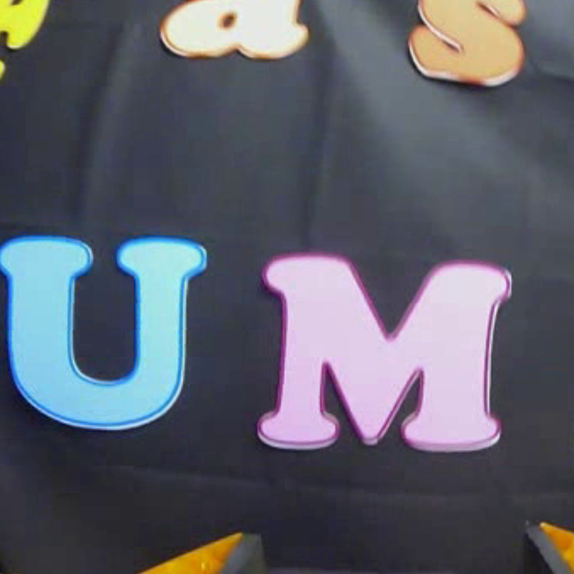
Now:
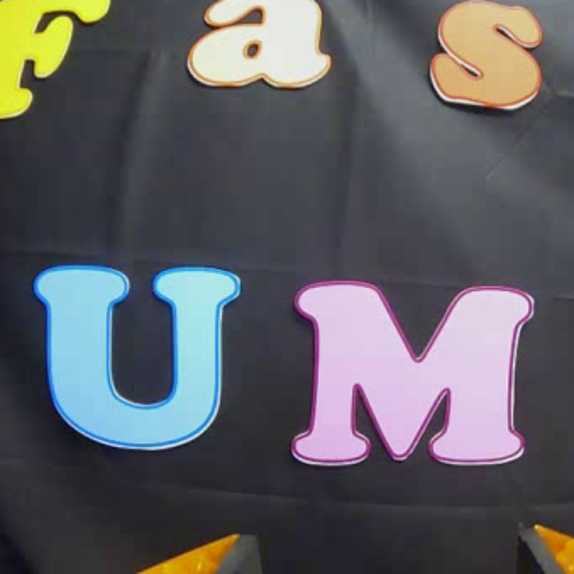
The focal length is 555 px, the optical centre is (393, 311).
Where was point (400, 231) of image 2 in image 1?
[375, 204]
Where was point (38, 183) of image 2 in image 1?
[5, 154]
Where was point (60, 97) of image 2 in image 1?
[31, 67]
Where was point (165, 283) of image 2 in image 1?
[129, 255]
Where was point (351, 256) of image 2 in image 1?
[322, 229]
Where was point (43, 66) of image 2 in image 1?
[16, 38]
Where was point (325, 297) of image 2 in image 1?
[295, 270]
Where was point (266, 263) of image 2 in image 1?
[234, 235]
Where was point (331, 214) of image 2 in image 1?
[303, 186]
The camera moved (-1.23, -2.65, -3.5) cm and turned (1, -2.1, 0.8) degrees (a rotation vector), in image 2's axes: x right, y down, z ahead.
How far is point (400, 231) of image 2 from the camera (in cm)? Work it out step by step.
Same point in image 1: (375, 204)
Lens distortion: too large to triangulate
Estimated depth ~ 87.6 cm
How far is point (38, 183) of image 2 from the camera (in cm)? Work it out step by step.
Same point in image 1: (5, 154)
Lens distortion: too large to triangulate
Estimated depth ~ 79.2 cm
